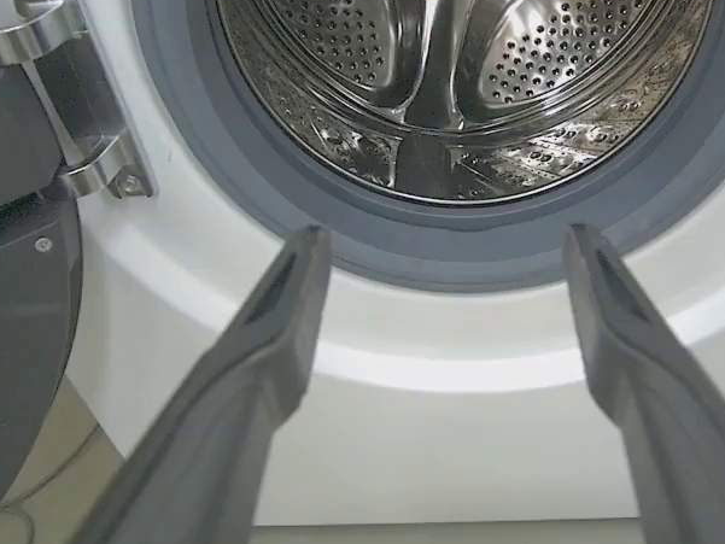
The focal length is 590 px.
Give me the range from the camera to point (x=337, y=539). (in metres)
0.618 m.
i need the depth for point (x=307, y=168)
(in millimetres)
Around 428 mm.
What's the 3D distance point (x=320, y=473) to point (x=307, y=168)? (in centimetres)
Around 26.9 cm, point to point.
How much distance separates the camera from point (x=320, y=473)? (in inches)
Its depth is about 21.2 in.
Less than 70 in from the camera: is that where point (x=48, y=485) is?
Yep
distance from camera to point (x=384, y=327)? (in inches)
Its depth is about 17.1 in.
